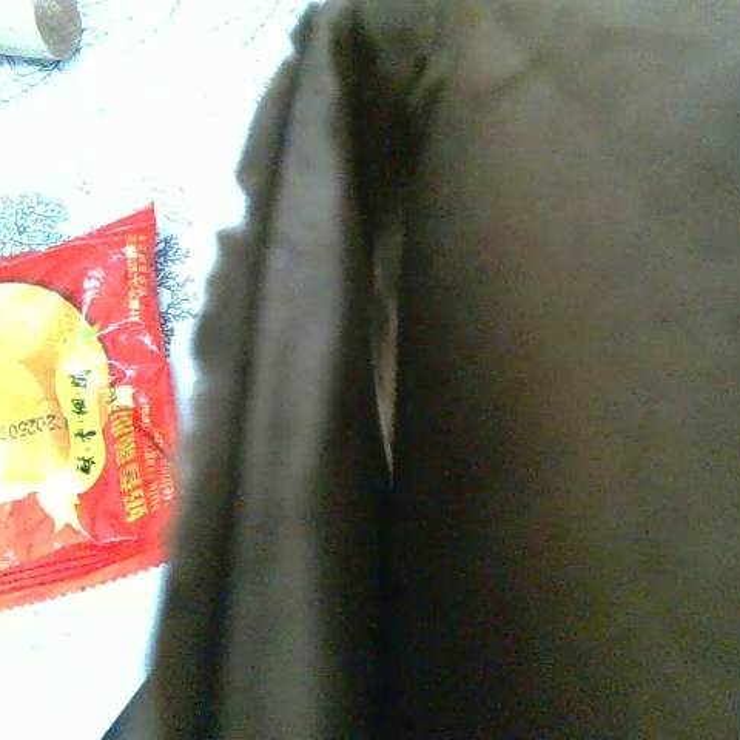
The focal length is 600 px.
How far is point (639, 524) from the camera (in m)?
0.157
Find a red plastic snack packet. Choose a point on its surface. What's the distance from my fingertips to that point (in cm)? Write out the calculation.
Where the fingertips would meet: at (408, 590), depth ≈ 9.4 cm
Red plastic snack packet: at (37, 401), depth ≈ 16.0 cm
Ahead = object depth − fingertip depth = 16.0 − 9.4 = 6.6 cm
Right of the fingertips ≈ -9.8 cm
Down from the fingertips ≈ -2.6 cm
Distance = √(ahead² + right² + down²) = √(6.6² + (-9.8)² + (-2.6)²) = 12.1 cm
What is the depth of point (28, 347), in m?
0.163
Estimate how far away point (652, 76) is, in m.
0.186
